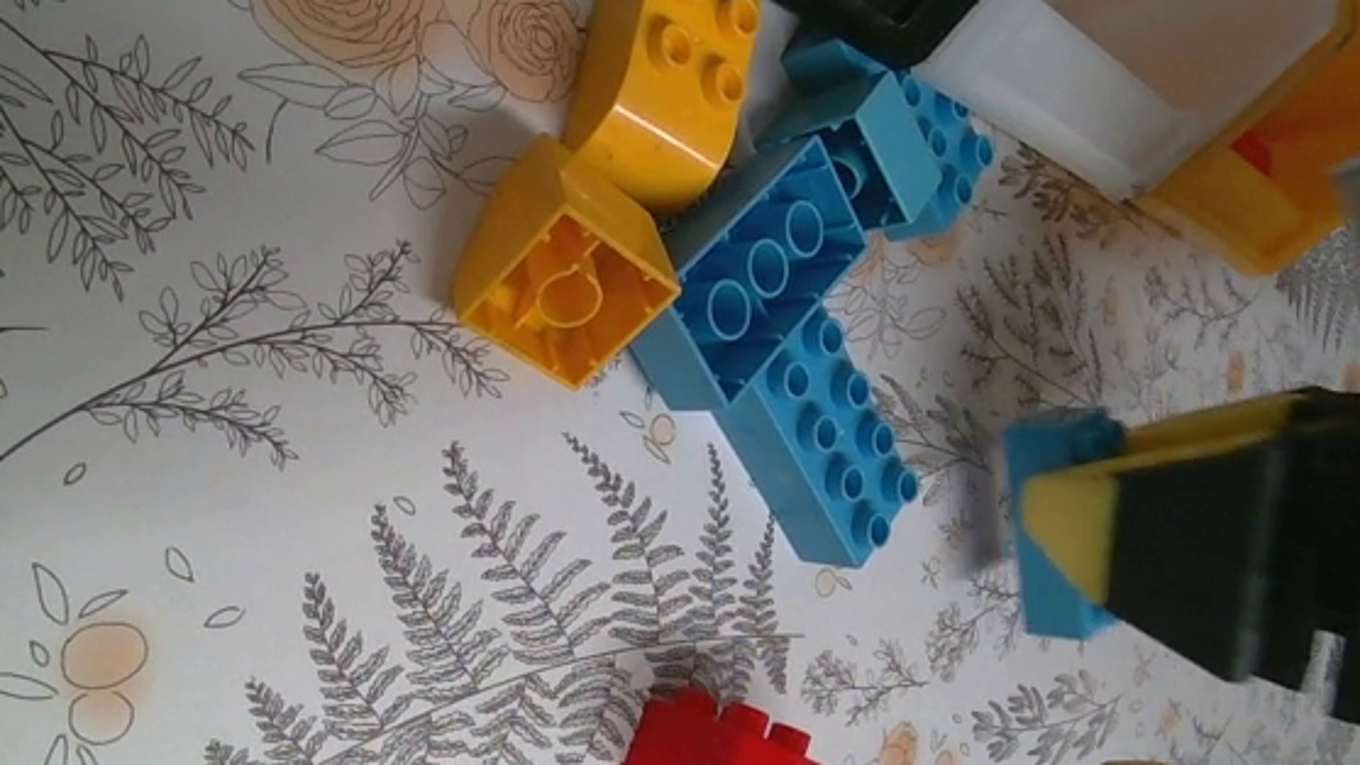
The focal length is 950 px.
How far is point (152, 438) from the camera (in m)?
0.157
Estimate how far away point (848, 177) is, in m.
0.233
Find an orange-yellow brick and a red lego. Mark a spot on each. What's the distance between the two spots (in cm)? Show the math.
Orange-yellow brick: at (672, 23), depth ≈ 19.7 cm
Red lego: at (711, 761), depth ≈ 20.4 cm
Offset in the image plane ≈ 15.6 cm
Depth offset = 20.4 - 19.7 = 0.7 cm
Distance = sqrt(offset in the image plane^2 + depth offset^2) = sqrt(15.6^2 + 0.7^2) = 15.6 cm
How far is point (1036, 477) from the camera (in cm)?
26.3
